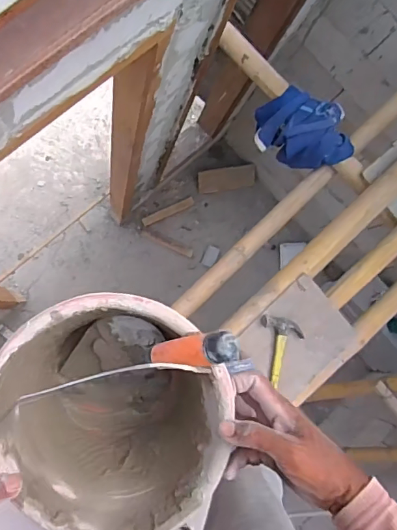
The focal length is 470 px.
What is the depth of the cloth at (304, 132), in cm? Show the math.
Opposite edges: (254, 142), (351, 142)
Physical span ≈ 27.7 cm
Span in the image = 351 - 254 = 97 px
Distance = focal length × physical span / span in the image = 470 × 27.7 / 97 = 134.2 cm
